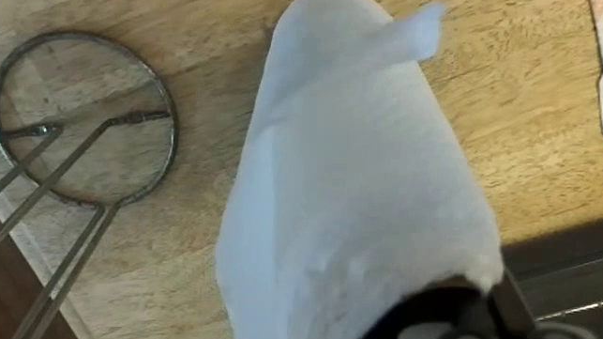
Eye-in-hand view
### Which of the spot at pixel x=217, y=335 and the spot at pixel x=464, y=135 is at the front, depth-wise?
the spot at pixel x=464, y=135

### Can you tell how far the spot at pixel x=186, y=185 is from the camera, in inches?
about 19.9 in

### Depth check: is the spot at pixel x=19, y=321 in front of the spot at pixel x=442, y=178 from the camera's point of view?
no

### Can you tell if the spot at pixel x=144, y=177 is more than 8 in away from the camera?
yes

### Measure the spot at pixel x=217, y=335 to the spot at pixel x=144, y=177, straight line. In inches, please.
about 5.6 in

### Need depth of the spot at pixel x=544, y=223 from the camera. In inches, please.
about 19.7 in

